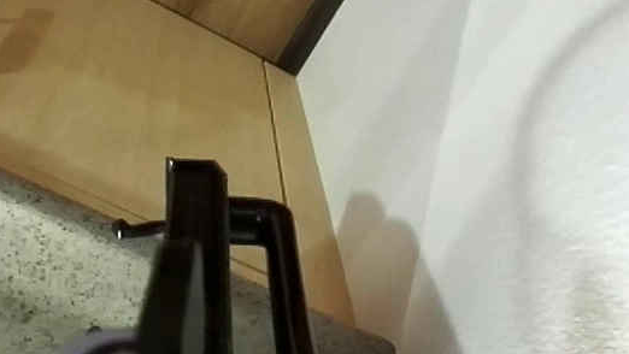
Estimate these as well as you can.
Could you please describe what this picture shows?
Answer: It shows black, angular and bent parts in the foreground, with a speckled grey surface, light wooden panels and a white wall behind them.
Which has more distance from the camera: the spot at pixel (446, 101) or the spot at pixel (247, 285)?
Answer: The spot at pixel (446, 101).
When you look at this picture and think about how far things are from the camera, which would you say is nearer, the point at (124, 88) or the point at (292, 324)?
Answer: The point at (292, 324).
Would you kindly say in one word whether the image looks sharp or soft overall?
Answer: Soft
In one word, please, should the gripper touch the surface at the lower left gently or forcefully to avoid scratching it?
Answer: Gently
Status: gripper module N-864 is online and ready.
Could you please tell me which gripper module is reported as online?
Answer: The module reported as online is N-864.
please estimate depth for the spot at pixel (491, 337)
Answer: 599 millimetres.
